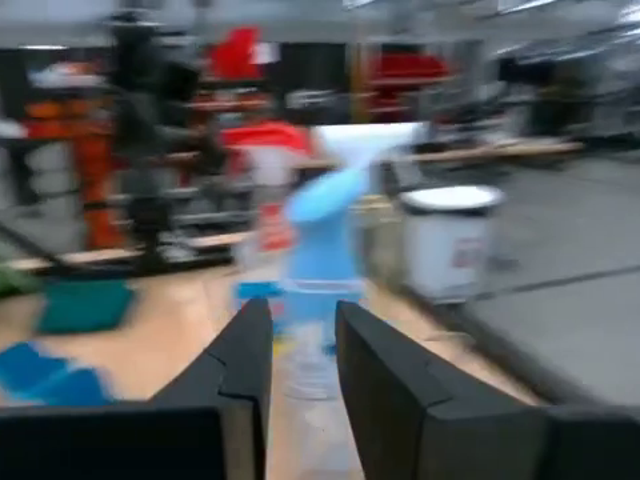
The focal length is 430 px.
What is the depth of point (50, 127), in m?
2.530
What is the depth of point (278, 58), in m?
4.671
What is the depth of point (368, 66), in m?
4.508
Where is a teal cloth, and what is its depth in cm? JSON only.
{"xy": [90, 304], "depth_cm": 64.1}
